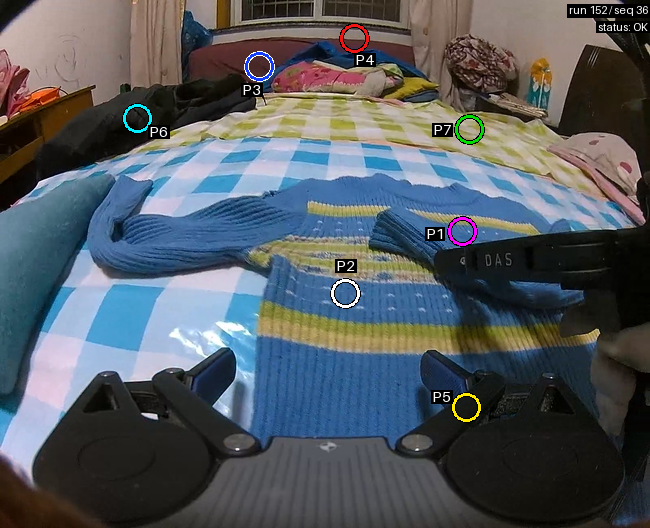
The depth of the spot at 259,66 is 1.594 m.
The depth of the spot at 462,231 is 0.281 m.
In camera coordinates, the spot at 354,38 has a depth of 1.587 m.
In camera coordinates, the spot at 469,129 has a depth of 0.744 m.
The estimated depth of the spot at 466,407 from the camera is 0.073 m.
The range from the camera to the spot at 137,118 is 0.518 m.
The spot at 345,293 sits 0.207 m from the camera.
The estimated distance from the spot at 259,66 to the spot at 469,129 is 1.559 m.
